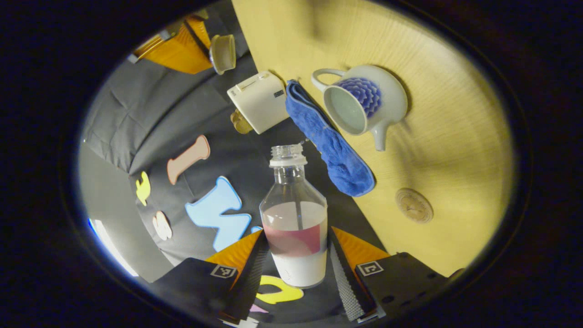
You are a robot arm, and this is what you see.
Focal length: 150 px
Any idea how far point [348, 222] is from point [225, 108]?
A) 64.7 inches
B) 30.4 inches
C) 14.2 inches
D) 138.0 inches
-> B) 30.4 inches
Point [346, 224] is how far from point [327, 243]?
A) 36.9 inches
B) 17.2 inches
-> B) 17.2 inches
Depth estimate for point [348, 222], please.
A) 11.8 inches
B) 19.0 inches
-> B) 19.0 inches
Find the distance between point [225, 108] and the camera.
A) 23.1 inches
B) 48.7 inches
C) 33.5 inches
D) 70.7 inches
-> A) 23.1 inches
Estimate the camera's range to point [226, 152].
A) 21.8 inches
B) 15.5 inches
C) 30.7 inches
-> A) 21.8 inches
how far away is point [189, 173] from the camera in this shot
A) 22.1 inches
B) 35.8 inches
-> A) 22.1 inches
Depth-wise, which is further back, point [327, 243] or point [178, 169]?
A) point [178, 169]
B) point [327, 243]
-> A) point [178, 169]
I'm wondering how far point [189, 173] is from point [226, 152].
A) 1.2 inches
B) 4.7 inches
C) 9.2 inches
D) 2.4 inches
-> C) 9.2 inches
